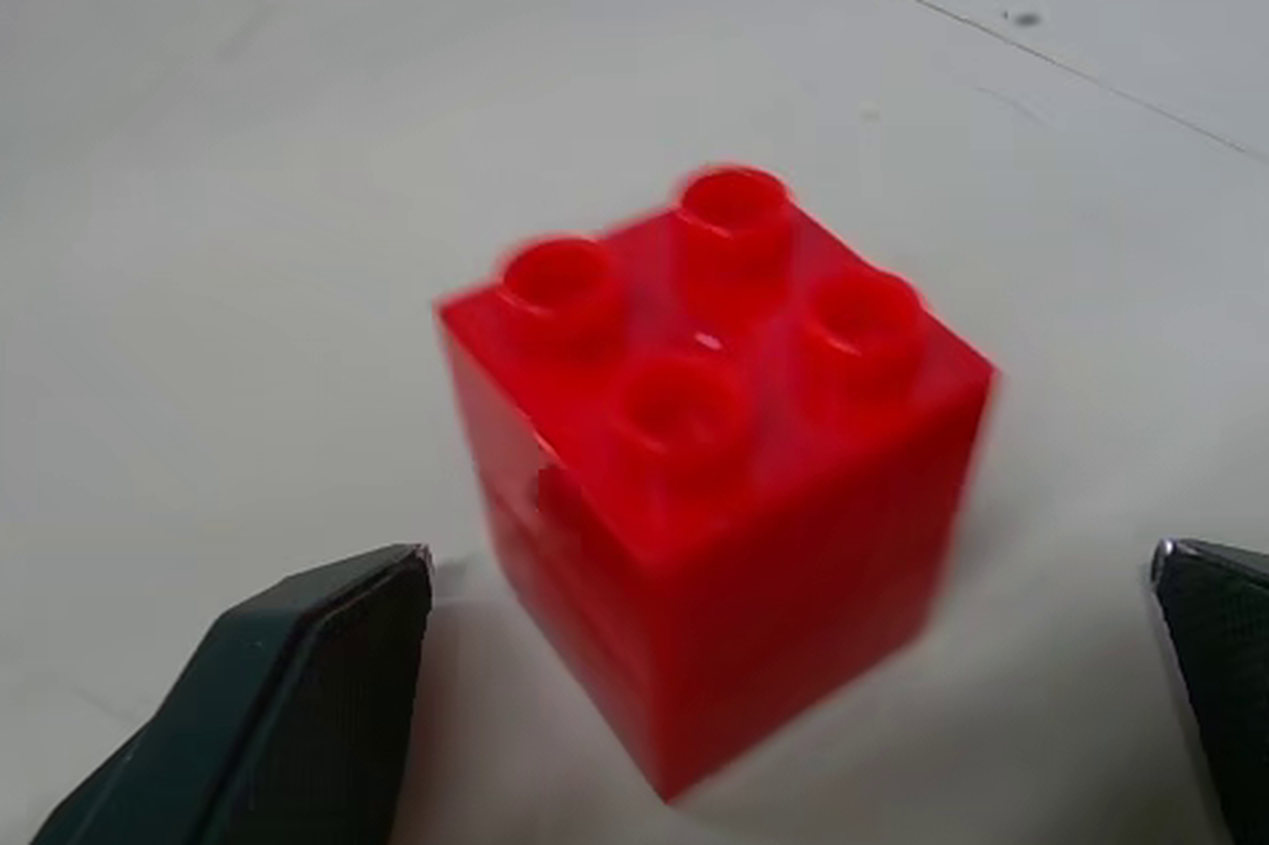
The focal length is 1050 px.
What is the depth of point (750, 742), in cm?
9.1
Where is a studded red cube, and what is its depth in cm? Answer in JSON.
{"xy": [710, 494], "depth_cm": 7.1}
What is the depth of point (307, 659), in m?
0.070
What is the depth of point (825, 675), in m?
0.091
